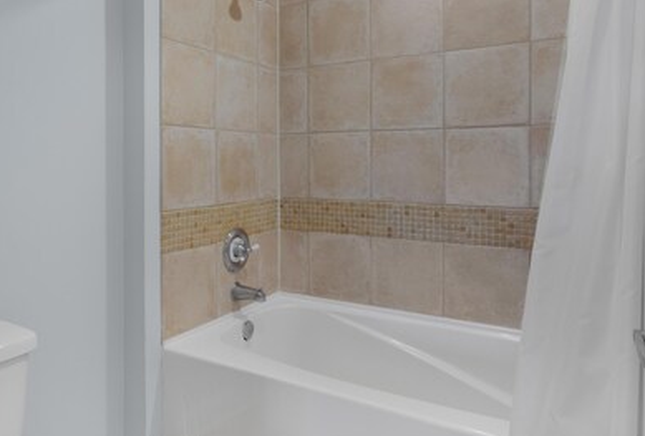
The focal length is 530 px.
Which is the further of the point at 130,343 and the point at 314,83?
the point at 314,83

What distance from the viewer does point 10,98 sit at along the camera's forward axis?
56.6 inches

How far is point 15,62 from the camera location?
1.44m

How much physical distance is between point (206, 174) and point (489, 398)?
137 centimetres

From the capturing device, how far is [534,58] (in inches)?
79.1

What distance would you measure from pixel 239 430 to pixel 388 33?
1.66 metres

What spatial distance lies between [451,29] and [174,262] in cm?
143

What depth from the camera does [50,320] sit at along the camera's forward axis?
162 cm

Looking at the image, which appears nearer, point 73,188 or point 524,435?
point 524,435

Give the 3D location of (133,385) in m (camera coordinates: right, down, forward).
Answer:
(-0.68, 0.59, 1.88)

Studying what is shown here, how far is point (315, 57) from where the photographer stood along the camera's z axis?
242 cm

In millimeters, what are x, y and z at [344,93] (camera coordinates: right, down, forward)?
(94, -567, 2368)

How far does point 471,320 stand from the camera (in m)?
2.23

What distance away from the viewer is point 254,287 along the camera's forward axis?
94.7 inches

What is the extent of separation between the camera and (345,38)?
2341mm

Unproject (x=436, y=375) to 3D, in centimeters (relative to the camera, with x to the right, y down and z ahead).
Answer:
(44, 62, 221)

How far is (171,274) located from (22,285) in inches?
20.8

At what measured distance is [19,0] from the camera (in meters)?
1.43

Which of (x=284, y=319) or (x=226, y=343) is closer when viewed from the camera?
(x=226, y=343)

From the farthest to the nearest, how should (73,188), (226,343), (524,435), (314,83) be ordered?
(314,83), (226,343), (73,188), (524,435)

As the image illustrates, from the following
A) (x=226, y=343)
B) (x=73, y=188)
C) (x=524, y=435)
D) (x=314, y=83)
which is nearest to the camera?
(x=524, y=435)

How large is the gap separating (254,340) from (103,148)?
104 centimetres

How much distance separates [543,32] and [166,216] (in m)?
1.55
